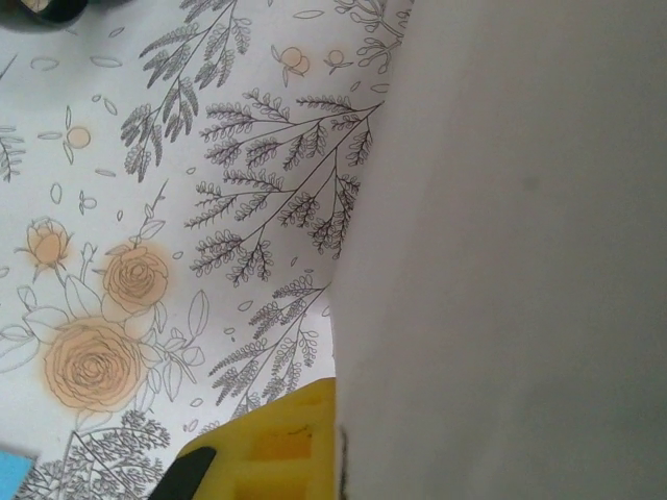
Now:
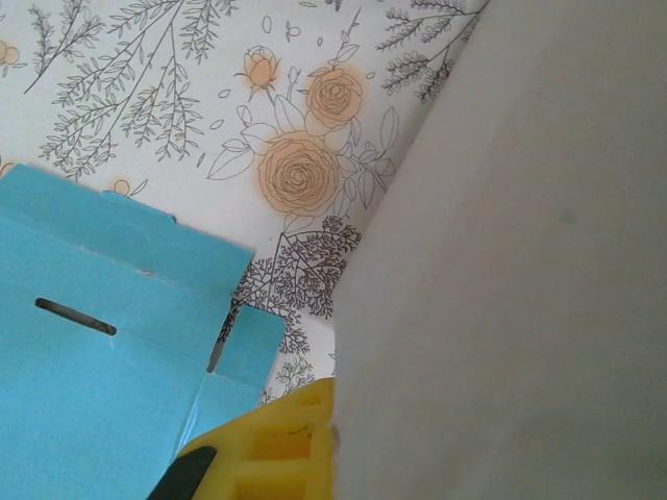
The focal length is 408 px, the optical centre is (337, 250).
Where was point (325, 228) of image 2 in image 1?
[125, 424]
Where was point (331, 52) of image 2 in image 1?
[133, 228]
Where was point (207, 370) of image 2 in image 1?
out of view
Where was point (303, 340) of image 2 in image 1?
out of view
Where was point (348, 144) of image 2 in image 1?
[152, 331]
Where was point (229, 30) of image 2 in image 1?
[9, 198]
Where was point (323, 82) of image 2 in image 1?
[123, 262]
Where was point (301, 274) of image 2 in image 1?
[97, 477]
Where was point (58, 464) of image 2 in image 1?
out of view
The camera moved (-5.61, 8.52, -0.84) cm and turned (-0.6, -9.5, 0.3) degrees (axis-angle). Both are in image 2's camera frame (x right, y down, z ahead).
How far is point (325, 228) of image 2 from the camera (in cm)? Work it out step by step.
In image 1: (125, 424)
Lens distortion: small
Corrected for the turn = (125, 424) rotated by (0.6, 9.5, -0.3) degrees = (206, 408)
Disparity in y = 408 − 228 = 180 px
Pixels from centre = 408 − 250 = 158 px
Depth = (focal length × move down − pixels from centre × move ahead) ÷ disparity = (408 × 8.52 − 158 × (-0.84)) ÷ 180 = (3476.16 − (-132.72)) ÷ 180 = 3608.88 ÷ 180 = 20.0 cm
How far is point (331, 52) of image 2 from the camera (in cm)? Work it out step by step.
In image 1: (133, 228)
Lens distortion: small
Corrected for the turn = (133, 228) rotated by (0.6, 9.5, -0.3) degrees = (212, 226)
Disparity in y = 226 − 52 = 174 px
Pixels from centre = 226 − 250 = -24 px
Depth = (focal length × move down − pixels from centre × move ahead) ÷ disparity = (408 × 8.52 − (-24) × (-0.84)) ÷ 174 = (3476.16 − 20.16) ÷ 174 = 3456 ÷ 174 = 19.9 cm
